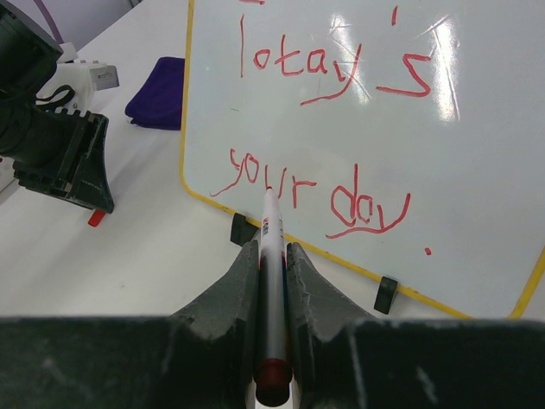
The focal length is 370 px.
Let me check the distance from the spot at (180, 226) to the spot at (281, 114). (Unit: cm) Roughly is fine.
18 cm.
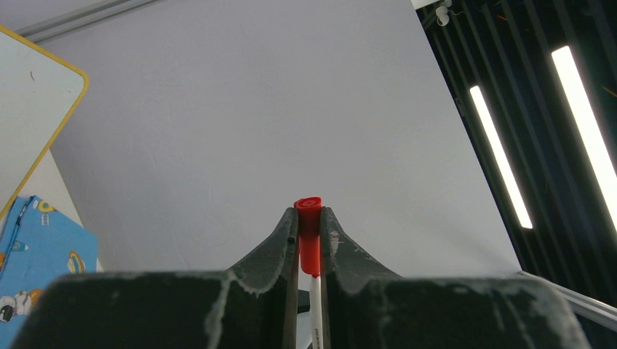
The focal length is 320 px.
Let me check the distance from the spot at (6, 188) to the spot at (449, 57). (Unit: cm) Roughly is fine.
293 cm.
